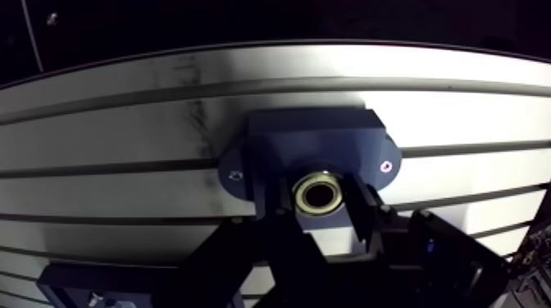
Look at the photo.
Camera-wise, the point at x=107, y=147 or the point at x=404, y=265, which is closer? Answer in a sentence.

The point at x=404, y=265 is the nearer one.

